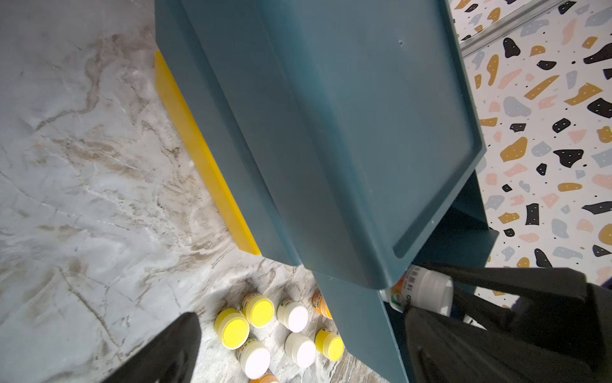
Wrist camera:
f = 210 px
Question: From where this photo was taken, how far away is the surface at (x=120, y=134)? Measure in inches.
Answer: In this image, the depth of the surface at (x=120, y=134) is roughly 9.0 inches.

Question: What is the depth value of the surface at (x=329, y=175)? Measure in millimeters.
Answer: Seen from the camera, the surface at (x=329, y=175) lies at a depth of 96 millimeters.

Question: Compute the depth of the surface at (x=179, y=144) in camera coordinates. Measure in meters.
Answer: The camera sees the surface at (x=179, y=144) at a depth of 0.259 meters.

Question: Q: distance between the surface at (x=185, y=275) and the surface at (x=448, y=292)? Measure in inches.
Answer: The direct distance between the surface at (x=185, y=275) and the surface at (x=448, y=292) works out to 10.1 inches.

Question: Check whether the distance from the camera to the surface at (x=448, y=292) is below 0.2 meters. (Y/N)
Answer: Y

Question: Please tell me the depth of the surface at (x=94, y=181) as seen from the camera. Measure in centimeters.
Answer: From where the picture was taken, the surface at (x=94, y=181) is about 21.4 centimeters away.

